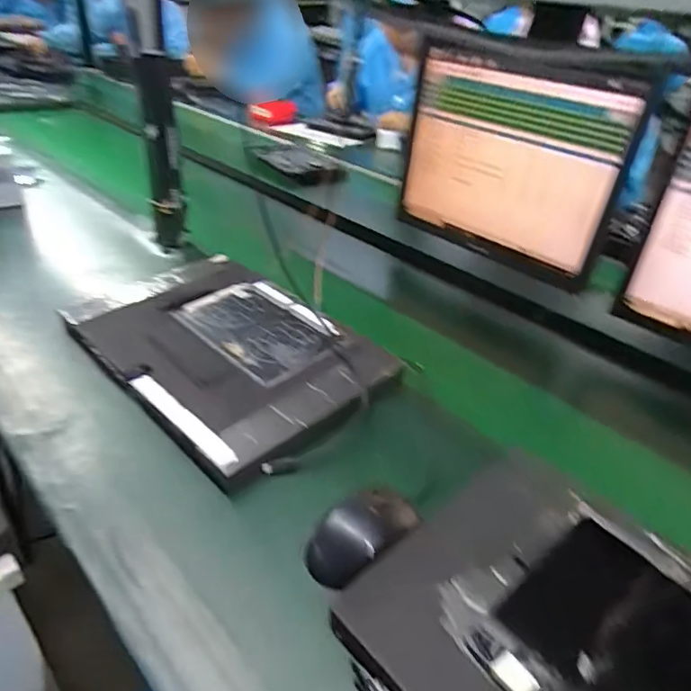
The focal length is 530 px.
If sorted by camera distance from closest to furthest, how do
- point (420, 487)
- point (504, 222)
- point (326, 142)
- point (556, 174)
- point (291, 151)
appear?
point (420, 487), point (556, 174), point (504, 222), point (291, 151), point (326, 142)

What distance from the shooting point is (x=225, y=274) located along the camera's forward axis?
2.529 feet

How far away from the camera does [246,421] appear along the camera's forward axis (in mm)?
539

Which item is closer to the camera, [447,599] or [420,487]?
[447,599]

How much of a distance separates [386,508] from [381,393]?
0.532ft

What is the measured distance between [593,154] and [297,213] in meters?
0.576

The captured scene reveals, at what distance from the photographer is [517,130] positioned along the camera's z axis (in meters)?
0.767

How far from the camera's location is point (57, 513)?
47.0 centimetres

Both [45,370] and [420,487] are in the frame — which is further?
[45,370]

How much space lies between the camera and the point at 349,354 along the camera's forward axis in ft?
2.044

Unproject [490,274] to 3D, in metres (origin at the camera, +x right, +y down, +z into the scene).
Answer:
(0.242, -0.118, 0.880)

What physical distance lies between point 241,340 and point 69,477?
0.232 metres

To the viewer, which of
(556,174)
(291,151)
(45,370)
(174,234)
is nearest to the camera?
(45,370)

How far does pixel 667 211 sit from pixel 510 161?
214mm

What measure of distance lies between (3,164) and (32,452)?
2.140ft

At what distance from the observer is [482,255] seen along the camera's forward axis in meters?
0.869

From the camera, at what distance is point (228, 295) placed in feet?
2.367

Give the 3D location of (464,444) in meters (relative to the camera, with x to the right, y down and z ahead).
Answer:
(0.123, 0.101, 0.544)

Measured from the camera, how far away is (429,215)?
34.95 inches

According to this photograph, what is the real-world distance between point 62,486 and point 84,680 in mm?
858

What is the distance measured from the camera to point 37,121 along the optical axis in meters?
1.595

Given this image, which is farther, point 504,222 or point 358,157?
point 358,157

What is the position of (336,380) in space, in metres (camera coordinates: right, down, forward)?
(-0.011, 0.039, 0.597)
